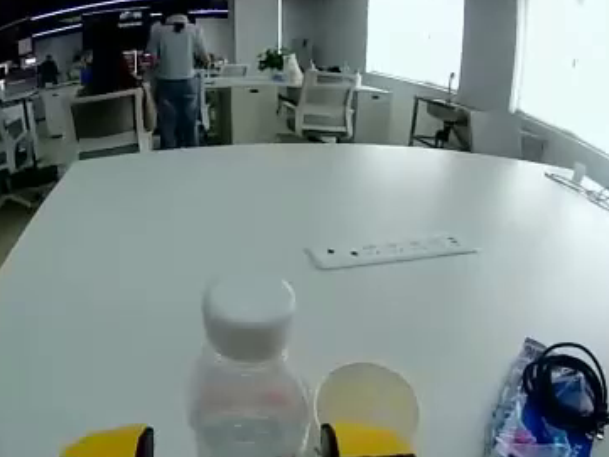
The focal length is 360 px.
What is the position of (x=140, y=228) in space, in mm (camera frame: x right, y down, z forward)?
(-245, -4, 496)

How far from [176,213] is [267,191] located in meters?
0.179

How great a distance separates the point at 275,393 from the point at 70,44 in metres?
6.623

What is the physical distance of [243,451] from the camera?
12.3 cm

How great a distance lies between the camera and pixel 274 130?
315.4cm

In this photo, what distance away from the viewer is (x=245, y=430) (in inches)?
4.72

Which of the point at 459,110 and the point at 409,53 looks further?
the point at 409,53

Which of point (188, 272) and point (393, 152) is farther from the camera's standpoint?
point (393, 152)

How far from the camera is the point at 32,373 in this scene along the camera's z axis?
9.29 inches

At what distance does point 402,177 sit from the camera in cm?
82.0

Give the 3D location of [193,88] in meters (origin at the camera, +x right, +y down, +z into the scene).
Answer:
(-0.792, -1.079, 2.452)

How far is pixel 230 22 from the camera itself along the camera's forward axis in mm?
5066

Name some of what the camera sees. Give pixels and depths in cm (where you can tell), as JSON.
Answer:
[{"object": "white power strip", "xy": [392, 252], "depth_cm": 50.0}, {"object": "white table", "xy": [127, 258], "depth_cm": 42.0}, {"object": "paper cup", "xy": [366, 407], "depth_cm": 20.8}, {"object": "water bottle", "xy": [247, 397]}, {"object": "blue plastic packet", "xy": [535, 435]}, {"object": "coiled black cable", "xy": [565, 385]}]

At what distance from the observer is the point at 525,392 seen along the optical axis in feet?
0.873

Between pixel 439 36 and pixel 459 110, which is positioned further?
pixel 439 36

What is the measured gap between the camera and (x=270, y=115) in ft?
10.114

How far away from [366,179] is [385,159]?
20.9 centimetres

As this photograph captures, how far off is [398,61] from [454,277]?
159.97 inches
